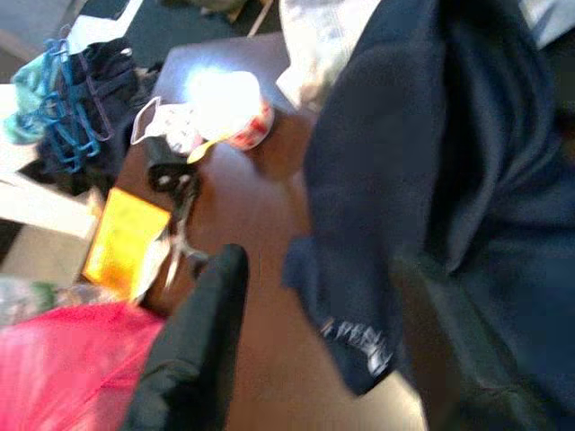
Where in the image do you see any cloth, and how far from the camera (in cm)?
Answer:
[359, 304], 25.5 centimetres
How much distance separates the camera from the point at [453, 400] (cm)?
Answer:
~6.6 centimetres
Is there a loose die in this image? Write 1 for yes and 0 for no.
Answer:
0
